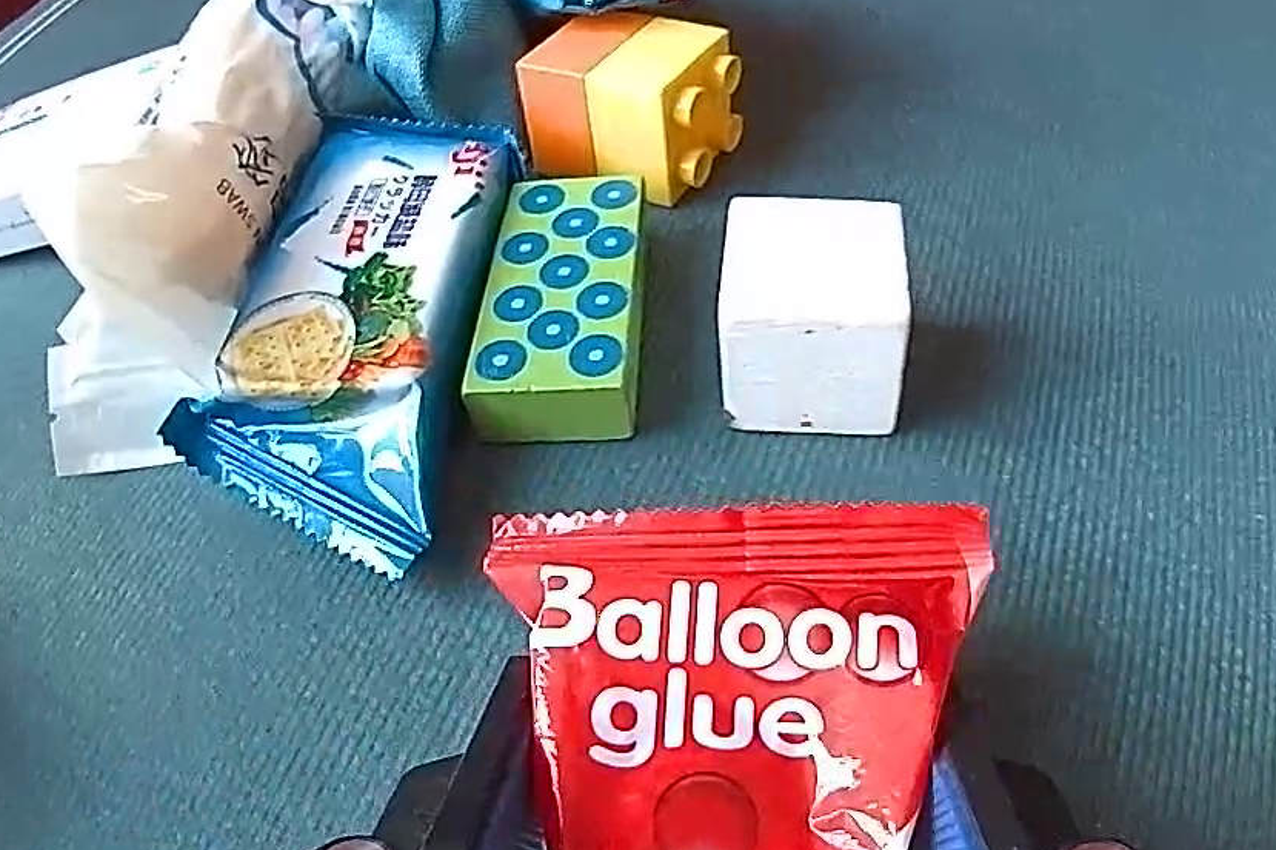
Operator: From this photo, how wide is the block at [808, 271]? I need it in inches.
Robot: 1.2 inches
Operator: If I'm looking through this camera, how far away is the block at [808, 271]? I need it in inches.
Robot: 6.0 inches
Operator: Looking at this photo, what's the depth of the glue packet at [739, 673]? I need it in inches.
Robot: 3.7 inches
